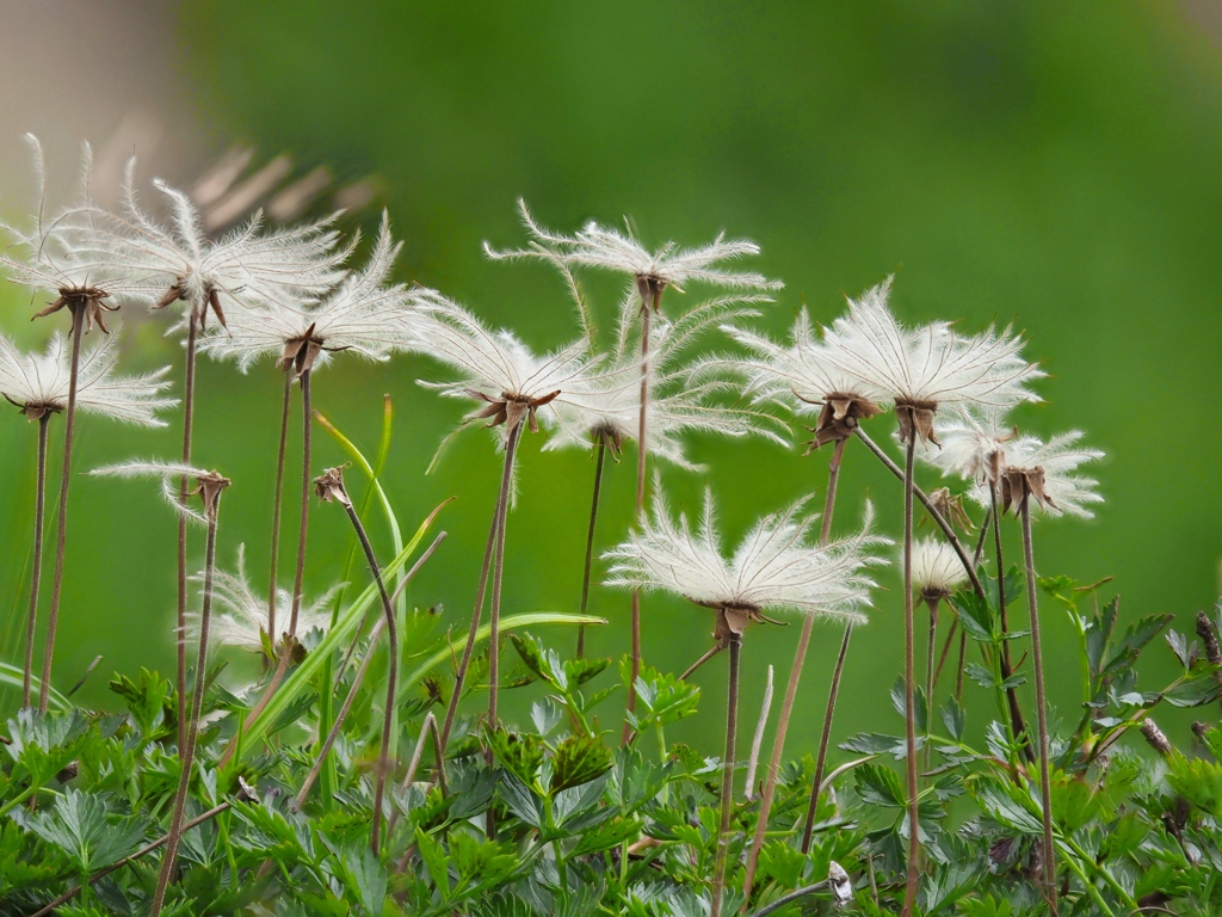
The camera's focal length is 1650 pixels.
Of the hairy stem at pixel column 642, row 487 and the feathery plume seed at pixel column 752, row 565, the more remote from the camera is the hairy stem.
Of the thin vertical stalk at pixel column 795, row 681 and the white seed plume tuft at pixel column 641, row 257, nearest the camera position is the thin vertical stalk.
Regardless of how they appear in the image, the bigger of the thin vertical stalk at pixel column 795, row 681 and the feathery plume seed at pixel column 752, row 565 is the thin vertical stalk.
